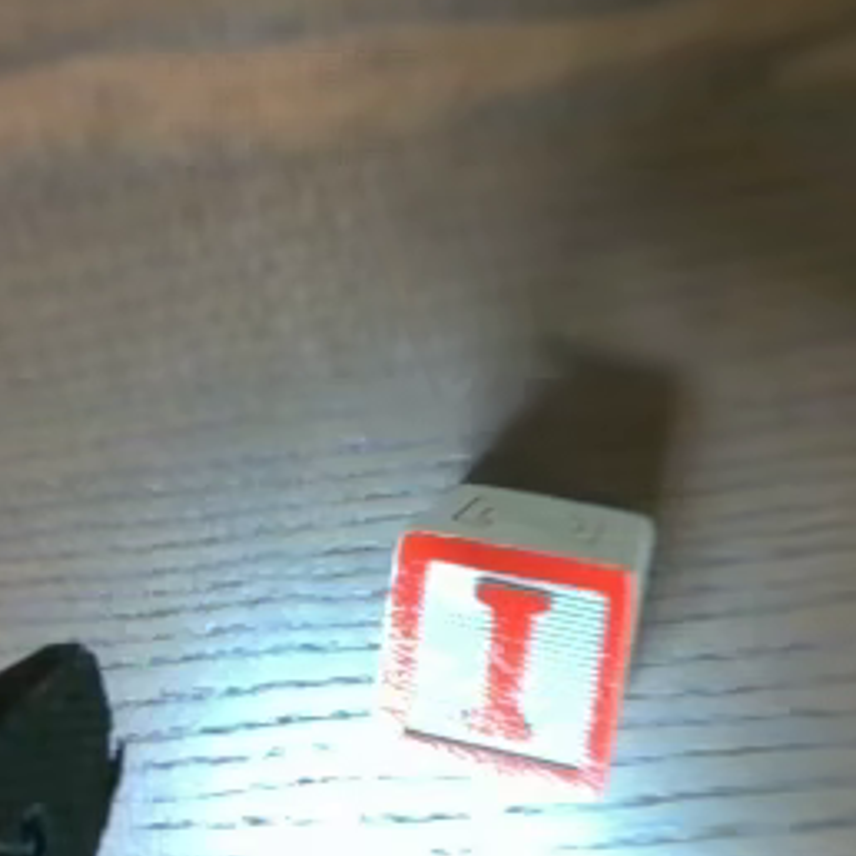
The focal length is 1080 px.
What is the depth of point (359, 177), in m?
0.163
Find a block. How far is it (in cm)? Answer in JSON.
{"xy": [522, 565], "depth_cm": 13.1}
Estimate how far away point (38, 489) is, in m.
0.172
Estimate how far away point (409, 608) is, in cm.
13.3
